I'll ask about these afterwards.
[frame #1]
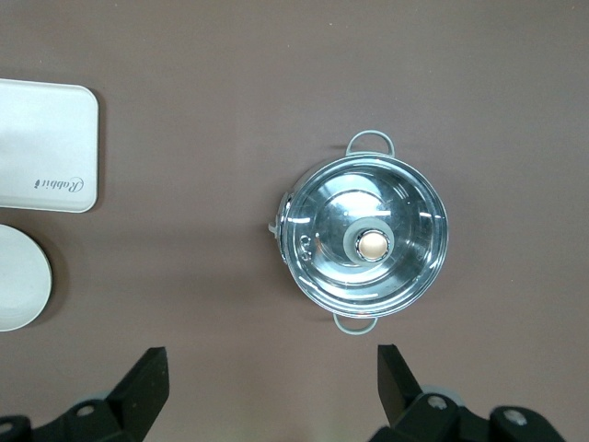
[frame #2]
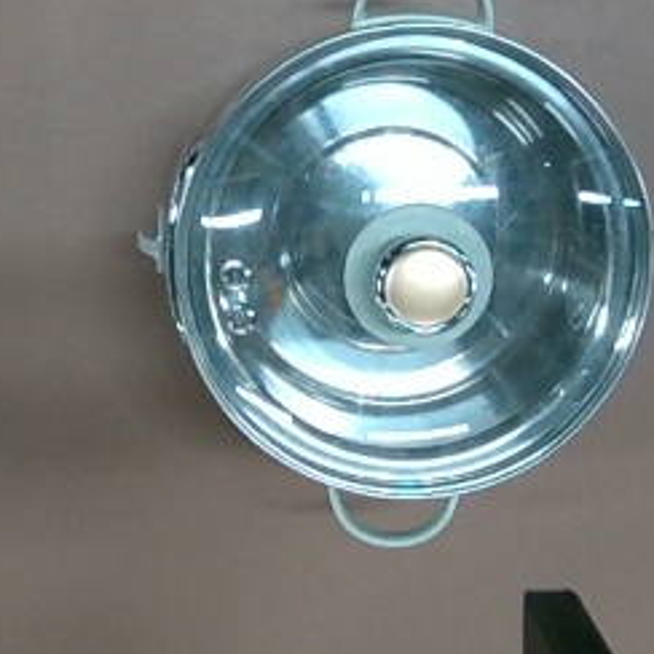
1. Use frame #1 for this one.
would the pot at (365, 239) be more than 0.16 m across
yes
